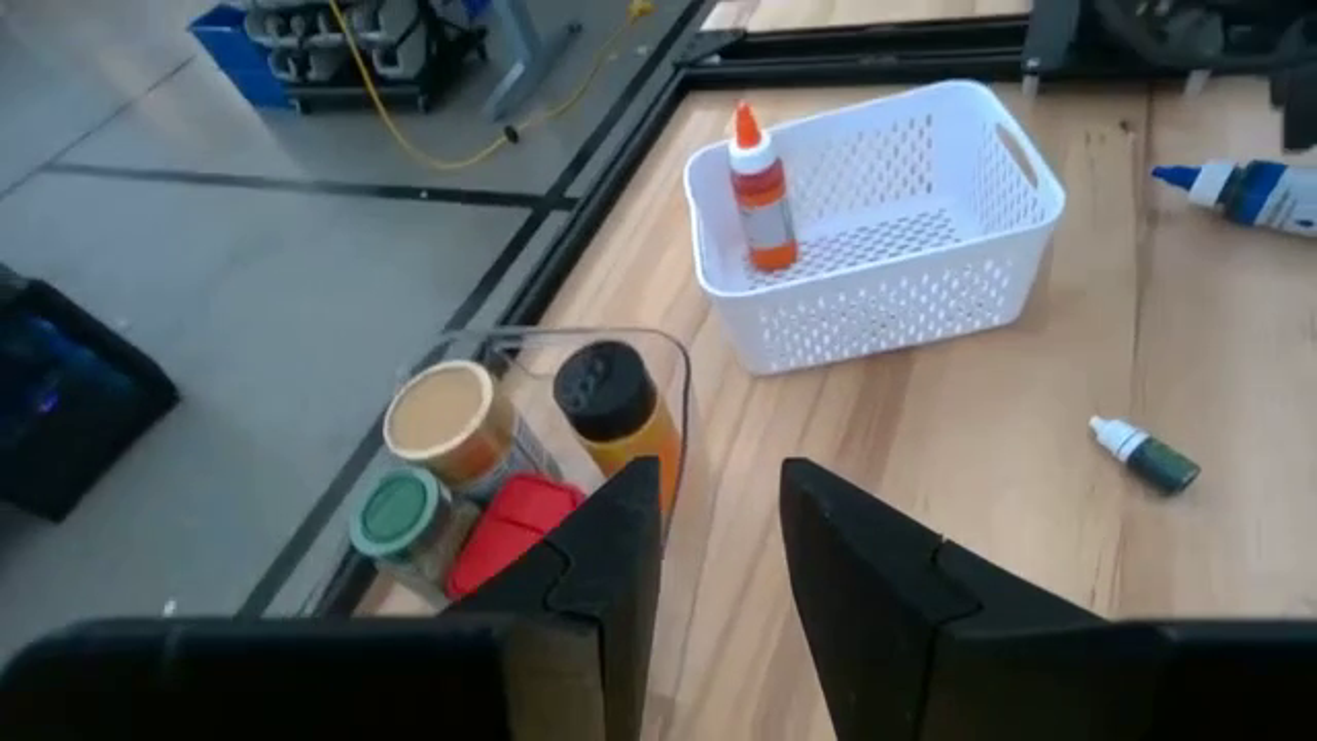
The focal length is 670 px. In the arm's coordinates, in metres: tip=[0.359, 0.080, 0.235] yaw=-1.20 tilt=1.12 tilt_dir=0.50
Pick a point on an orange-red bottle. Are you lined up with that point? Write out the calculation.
Orange-red bottle: at (762, 186)
Where the gripper would land if lowered vertically: below the picture
Offset right in the picture ≈ 0.016 m
Offset up in the picture ≈ 0.315 m
Picture right, in the arm's axes = (cos(yaw), sin(yaw)) = (cos(-1.20), sin(-1.20)) = (0.362, -0.932)
Picture up, in the arm's axes = (-sin(yaw), cos(yaw)) = (0.932, 0.362)
Move = offset right × picture right + offset up × picture up = 0.016 × (0.362, -0.932) + 0.315 × (0.932, 0.362) = (0.299, 0.099) m
Target = tip + move = (0.359, 0.080) + (0.299, 0.099) = (0.658, 0.179) m
Distance to move = √(0.299² + 0.099²) = 0.315 m
Lined up (within 0.02 m)? 0.315 ≥ 0.02, so no
